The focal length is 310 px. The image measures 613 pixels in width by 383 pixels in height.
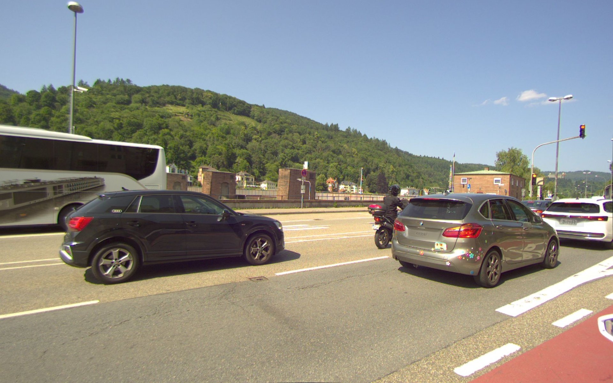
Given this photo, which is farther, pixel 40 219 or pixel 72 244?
pixel 40 219

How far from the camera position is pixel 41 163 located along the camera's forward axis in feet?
37.4

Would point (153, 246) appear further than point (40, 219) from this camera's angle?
No

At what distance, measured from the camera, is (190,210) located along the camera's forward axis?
7.16 meters

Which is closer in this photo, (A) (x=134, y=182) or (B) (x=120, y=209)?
(B) (x=120, y=209)

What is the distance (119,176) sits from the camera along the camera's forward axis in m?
13.0

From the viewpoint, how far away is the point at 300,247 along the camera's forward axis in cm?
848

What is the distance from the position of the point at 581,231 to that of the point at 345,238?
6.88m

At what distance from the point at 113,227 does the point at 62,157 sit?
9.26 metres

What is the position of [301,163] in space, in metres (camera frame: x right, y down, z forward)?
(-0.59, -2.42, 25.95)

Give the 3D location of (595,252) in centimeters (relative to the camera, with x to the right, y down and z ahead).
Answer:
(763, 151, 838)

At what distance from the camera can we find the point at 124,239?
214 inches

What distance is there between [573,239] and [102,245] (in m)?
13.4

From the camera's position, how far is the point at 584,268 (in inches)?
256

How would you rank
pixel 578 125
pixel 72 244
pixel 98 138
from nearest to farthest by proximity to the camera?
1. pixel 72 244
2. pixel 98 138
3. pixel 578 125

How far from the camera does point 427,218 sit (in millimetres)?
5474

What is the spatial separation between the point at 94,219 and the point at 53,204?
9.14 meters

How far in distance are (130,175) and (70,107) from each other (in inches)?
251

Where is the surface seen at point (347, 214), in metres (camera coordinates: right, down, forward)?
(2.75, 1.44, 22.36)

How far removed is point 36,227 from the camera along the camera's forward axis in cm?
1231

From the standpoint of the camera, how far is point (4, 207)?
1086cm

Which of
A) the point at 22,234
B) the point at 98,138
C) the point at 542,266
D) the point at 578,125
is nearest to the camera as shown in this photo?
the point at 542,266

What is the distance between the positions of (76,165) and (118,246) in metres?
9.21
